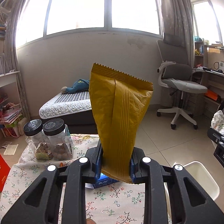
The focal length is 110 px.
<question>Depth estimate for point (135,58), please. Use millimetres.</question>
<answer>Looks like 1150 mm.</answer>
<question>hey which is further back, point (28,115) or the blue box located at (103,182)</question>
<answer>Point (28,115), it's more distant.</answer>
<question>Looking at this photo, what's the depth of the yellow snack wrapper located at (120,110)? Use millimetres.</question>
<answer>That's 86 mm.</answer>
<question>Give me the depth of the flowered table located at (113,203). Use millimetres.</question>
<answer>Around 226 mm.</answer>
<question>Report the point-to-point distance between the yellow snack wrapper located at (120,110) and the blue box located at (103,182). Use millimetres.</question>
<answer>The distance is about 297 mm.</answer>
<question>How much distance lies between point (161,48) and the flowered table located at (113,203), point to point? Use millimetres.</question>
<answer>About 1428 mm.</answer>
<question>which is nearer, point (161,48) or point (106,138)</question>
<answer>Should be point (106,138).</answer>
